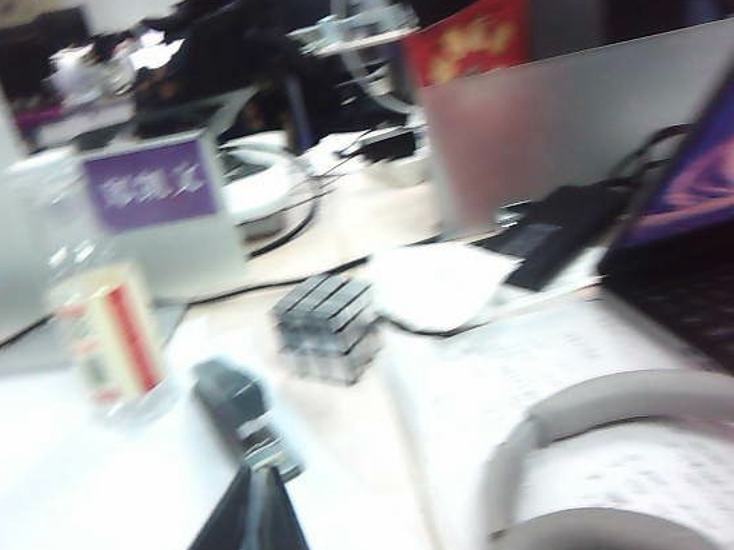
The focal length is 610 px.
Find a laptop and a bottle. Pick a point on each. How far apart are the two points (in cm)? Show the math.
Laptop: pixel (667, 266), depth ≈ 45.0 cm
Bottle: pixel (98, 298), depth ≈ 40.5 cm
Difference across the image ≈ 40.5 cm
Depth difference = 45.0 - 40.5 = 4.5 cm
Distance = sqrt(difference across the image^2 + depth difference^2) = sqrt(40.5^2 + 4.5^2) = 40.7 cm
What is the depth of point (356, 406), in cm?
41.2
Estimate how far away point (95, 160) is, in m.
0.581
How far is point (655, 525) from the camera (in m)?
0.210
